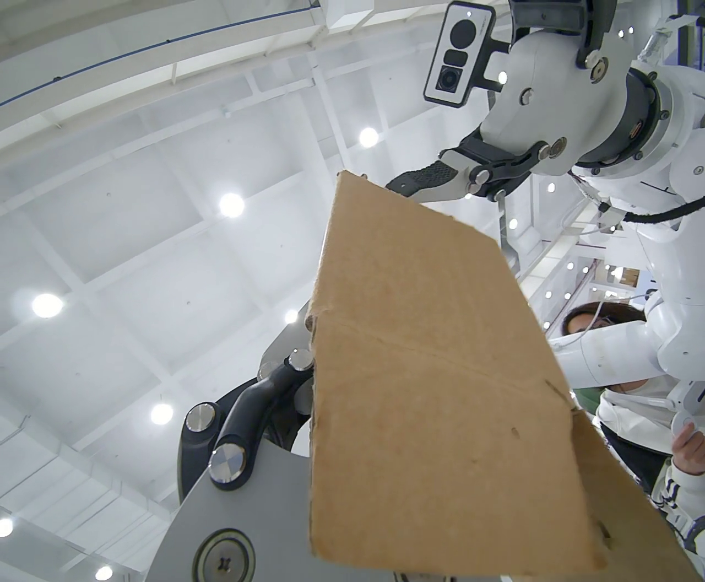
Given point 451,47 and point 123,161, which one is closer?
point 451,47

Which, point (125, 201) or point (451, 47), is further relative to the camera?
point (125, 201)

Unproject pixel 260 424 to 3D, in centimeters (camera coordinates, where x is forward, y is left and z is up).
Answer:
(6.7, 1.8, -3.5)

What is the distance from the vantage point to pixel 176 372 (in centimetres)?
425.2

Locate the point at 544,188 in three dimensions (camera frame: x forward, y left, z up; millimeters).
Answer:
(4895, -4275, 1933)

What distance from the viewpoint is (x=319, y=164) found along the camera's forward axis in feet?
12.92

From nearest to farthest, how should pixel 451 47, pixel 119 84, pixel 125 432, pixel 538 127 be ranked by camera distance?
pixel 538 127
pixel 451 47
pixel 119 84
pixel 125 432

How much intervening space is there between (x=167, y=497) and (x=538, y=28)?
685.8 centimetres

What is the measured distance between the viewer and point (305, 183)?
4023mm

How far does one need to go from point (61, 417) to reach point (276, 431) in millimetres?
5819

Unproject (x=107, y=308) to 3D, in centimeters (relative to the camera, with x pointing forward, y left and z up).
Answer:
(371.8, 312.2, -31.1)

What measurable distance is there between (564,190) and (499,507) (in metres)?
7.18

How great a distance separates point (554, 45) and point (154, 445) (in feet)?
19.67

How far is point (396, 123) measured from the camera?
403.2cm

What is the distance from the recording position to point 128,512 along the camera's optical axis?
14.702 feet

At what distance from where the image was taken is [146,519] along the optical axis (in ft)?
15.19

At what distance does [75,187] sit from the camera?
3158 mm

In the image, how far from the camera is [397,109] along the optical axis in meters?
3.98

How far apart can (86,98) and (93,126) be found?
0.36m

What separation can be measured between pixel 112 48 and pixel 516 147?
162.24 inches

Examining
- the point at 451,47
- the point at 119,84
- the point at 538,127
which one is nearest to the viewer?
the point at 538,127

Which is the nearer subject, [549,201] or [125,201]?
[125,201]

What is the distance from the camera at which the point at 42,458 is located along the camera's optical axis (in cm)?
371.1
